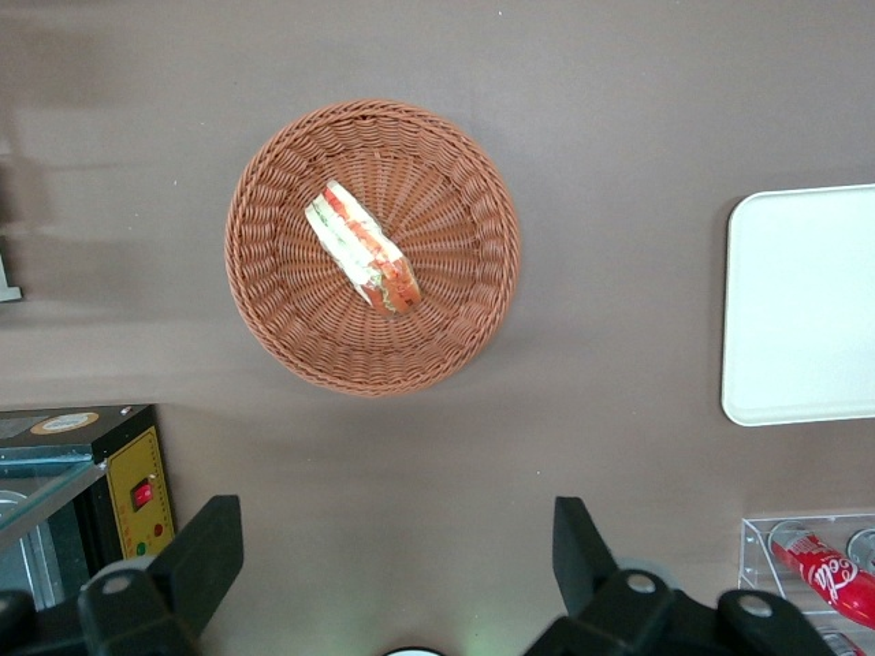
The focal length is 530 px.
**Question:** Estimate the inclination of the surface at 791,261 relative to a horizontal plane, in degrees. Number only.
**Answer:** 0

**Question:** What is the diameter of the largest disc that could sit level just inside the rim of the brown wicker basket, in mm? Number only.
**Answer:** 274

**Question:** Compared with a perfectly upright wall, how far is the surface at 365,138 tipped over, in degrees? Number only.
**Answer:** 34

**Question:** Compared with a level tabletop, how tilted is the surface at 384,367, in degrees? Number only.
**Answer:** 55

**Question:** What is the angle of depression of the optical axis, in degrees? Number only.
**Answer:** 78

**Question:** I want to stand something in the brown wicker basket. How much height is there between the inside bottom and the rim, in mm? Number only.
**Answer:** 45

